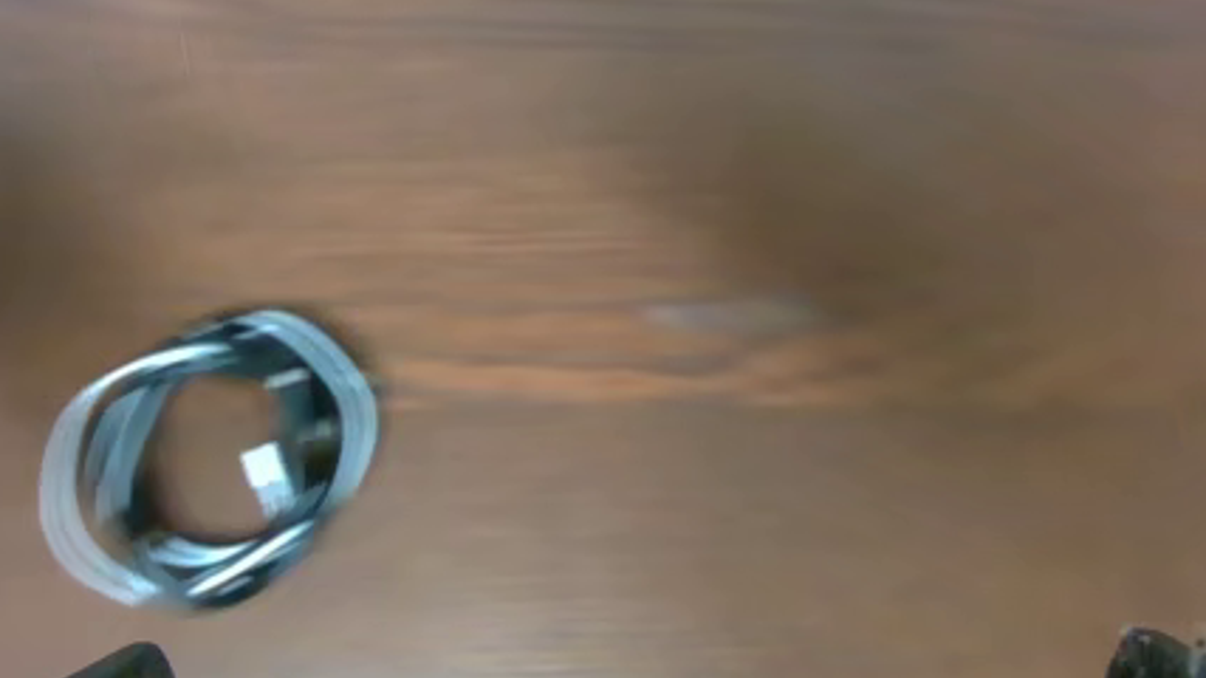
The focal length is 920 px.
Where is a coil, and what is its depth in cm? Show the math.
Position in the image: (142, 563)
Edge pixels: (51, 551), (367, 387)
Span in the image = √((367 − 51)² + (551 − 387)²) = 356 px
Physical span ≈ 16.2 cm
Depth = focal length × physical span / span in the image = 920 × 16.2 / 356 = 41.9 cm
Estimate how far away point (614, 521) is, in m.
0.417
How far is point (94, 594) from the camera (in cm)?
41.0
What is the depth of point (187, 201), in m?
0.457
